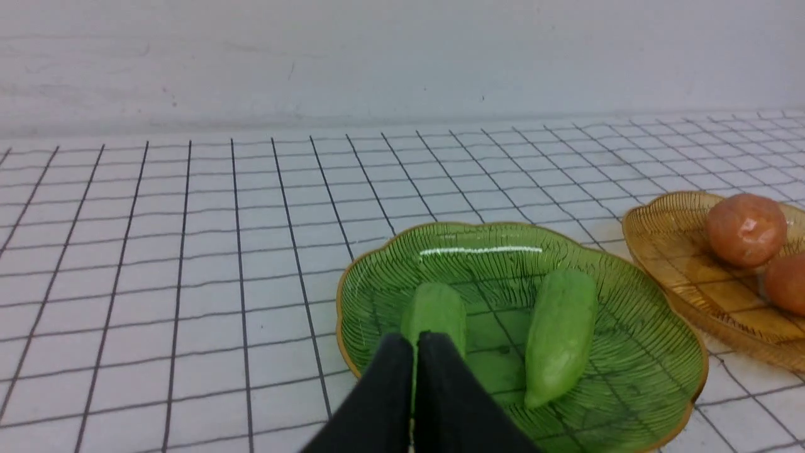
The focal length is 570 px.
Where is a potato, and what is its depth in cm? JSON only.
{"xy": [747, 227], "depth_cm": 51.5}
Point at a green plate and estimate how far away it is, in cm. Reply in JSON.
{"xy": [624, 411], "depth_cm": 37.1}
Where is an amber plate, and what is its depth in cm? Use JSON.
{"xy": [717, 294], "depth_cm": 50.6}
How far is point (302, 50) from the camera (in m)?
0.707
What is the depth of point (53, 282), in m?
0.447
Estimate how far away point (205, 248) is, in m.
0.502
